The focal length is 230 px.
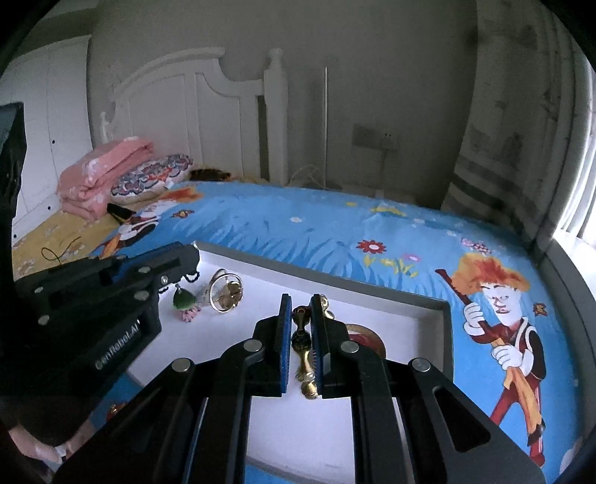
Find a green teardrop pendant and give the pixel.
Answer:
(183, 300)

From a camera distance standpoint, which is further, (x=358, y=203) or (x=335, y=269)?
(x=358, y=203)

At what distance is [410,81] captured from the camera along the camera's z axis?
589 millimetres

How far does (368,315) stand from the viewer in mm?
209

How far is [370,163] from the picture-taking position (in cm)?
82.3

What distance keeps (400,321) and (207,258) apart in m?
0.232

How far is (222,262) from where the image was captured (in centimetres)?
26.2

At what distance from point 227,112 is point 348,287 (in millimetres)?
948

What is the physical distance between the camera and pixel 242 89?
0.760 metres

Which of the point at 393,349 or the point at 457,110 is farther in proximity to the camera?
the point at 457,110

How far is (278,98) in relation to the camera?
0.744 m

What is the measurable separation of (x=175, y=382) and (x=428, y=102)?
3.054ft

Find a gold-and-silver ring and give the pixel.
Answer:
(225, 294)

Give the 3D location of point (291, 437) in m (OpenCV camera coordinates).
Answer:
(-0.006, 0.137, 0.122)

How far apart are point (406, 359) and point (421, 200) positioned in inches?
32.34

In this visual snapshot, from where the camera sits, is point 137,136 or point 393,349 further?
point 137,136

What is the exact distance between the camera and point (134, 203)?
0.651 m

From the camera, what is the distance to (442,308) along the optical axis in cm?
18.3

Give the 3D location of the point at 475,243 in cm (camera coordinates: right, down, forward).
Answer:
(30.2, -0.4, 31.3)
